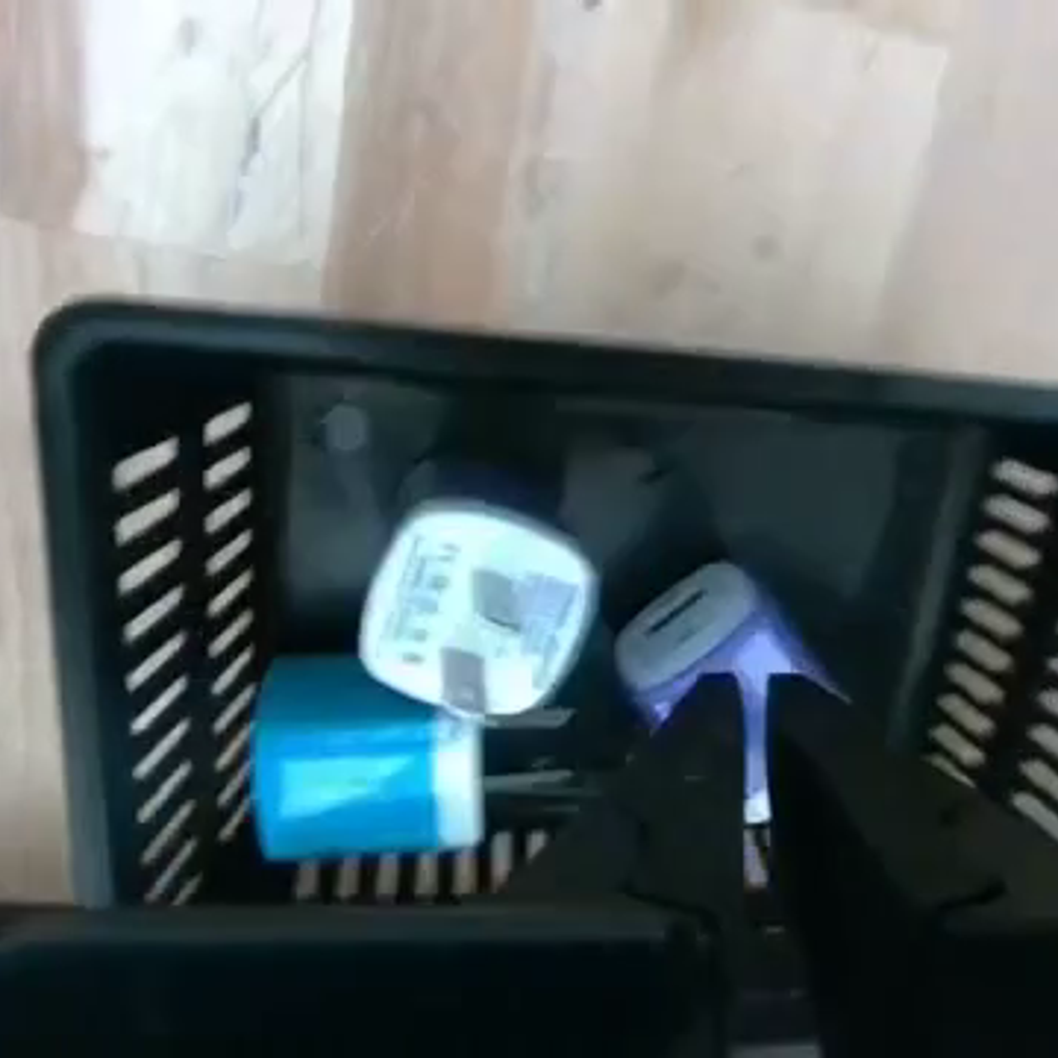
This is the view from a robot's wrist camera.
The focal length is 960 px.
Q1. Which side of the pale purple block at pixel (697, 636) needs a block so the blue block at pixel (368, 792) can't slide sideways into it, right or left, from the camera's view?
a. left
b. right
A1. a

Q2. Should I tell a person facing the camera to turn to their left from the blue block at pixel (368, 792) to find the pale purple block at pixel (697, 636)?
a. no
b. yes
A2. b

